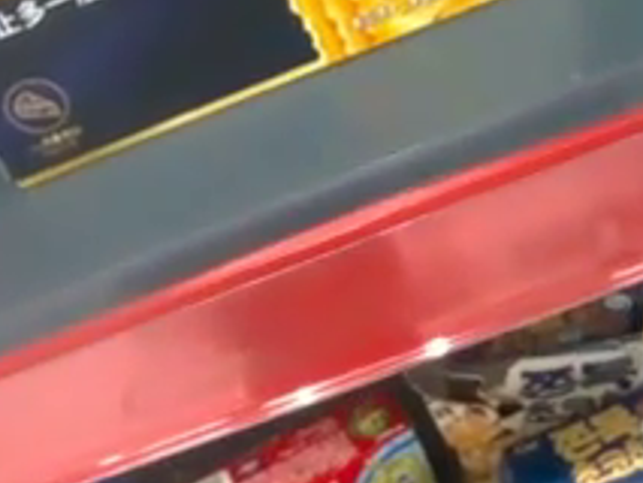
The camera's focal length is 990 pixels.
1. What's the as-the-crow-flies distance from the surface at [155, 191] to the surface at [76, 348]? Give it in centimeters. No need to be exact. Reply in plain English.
The surface at [76, 348] lies at a distance from the surface at [155, 191] of about 5 centimeters.
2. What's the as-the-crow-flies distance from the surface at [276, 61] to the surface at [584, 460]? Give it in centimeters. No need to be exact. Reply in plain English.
The surface at [584, 460] lies at a distance from the surface at [276, 61] of about 27 centimeters.
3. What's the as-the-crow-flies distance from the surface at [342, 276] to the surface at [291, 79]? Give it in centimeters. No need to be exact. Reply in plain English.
The surface at [291, 79] lies at a distance from the surface at [342, 276] of about 6 centimeters.
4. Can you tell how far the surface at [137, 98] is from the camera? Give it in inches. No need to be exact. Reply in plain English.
Along the camera's viewing axis, the surface at [137, 98] is 10 inches out.
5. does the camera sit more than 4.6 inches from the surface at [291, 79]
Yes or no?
yes
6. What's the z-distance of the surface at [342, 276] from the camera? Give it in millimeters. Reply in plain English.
The surface at [342, 276] is at a depth of 228 millimeters.
